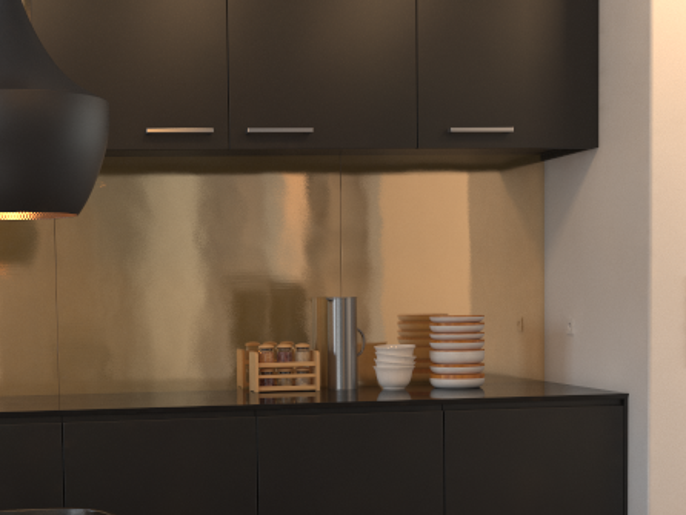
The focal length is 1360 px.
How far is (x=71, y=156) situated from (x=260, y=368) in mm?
2541

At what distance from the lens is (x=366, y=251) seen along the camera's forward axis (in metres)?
5.21

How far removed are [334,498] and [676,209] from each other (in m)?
1.44

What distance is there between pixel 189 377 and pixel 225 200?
67 centimetres

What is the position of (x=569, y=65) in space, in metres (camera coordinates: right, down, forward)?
(0.77, -0.65, 4.92)

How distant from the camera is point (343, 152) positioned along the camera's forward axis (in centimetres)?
511

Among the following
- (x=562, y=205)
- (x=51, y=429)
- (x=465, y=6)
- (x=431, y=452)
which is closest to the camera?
(x=51, y=429)

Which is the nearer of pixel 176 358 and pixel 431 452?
pixel 431 452

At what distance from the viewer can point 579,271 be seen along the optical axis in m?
5.09

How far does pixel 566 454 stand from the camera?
464 cm

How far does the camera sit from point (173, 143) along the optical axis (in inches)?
180

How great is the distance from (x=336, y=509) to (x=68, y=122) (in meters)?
2.17

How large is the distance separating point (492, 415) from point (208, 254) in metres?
1.23

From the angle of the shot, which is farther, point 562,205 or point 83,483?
point 562,205

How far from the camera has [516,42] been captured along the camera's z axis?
4.87 m

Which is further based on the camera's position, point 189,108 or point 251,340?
point 251,340

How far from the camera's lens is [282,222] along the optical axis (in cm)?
513

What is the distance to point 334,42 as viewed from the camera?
185 inches

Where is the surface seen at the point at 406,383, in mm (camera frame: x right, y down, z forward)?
(231, 462, 5012)

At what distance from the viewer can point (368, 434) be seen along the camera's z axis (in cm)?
447

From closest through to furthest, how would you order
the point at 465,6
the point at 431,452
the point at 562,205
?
the point at 431,452, the point at 465,6, the point at 562,205

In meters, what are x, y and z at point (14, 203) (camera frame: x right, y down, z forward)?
(-0.64, -0.11, 2.61)

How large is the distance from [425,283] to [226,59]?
1223mm
